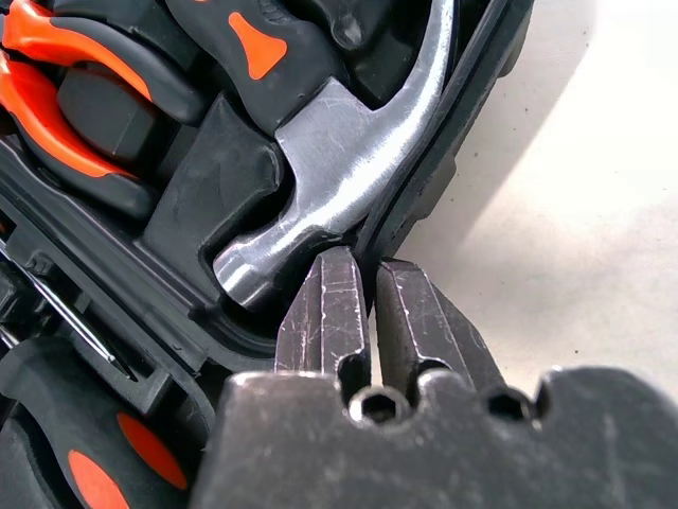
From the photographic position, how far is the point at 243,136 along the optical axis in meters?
0.108

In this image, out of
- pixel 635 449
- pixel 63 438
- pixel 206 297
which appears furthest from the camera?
pixel 63 438

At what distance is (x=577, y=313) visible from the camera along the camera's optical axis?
130 millimetres

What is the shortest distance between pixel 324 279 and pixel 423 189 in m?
0.034

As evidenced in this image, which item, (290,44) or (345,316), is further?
(290,44)

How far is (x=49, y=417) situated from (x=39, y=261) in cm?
6.6

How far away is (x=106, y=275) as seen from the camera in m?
0.123

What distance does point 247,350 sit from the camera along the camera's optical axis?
4.27 inches

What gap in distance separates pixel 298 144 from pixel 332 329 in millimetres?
63

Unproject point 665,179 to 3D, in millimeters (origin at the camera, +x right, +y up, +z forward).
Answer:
(100, 22, 124)

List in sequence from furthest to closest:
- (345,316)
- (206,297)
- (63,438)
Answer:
(63,438), (206,297), (345,316)

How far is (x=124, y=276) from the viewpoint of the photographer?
0.391 ft

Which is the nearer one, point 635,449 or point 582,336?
point 635,449

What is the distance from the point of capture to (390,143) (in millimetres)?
95

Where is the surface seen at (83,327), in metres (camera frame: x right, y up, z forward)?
(-0.084, -0.025, 0.140)

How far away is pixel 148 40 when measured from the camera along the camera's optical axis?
135 millimetres

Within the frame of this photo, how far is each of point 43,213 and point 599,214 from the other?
6.84 inches

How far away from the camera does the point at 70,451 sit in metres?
0.155

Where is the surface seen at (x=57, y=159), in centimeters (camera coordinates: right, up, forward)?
(-7.9, 2.7, 12.0)

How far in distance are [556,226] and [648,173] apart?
3.0cm

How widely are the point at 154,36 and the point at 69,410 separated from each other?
0.463 ft

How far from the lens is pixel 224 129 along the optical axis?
4.24 inches

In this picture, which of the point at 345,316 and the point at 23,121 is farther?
the point at 23,121
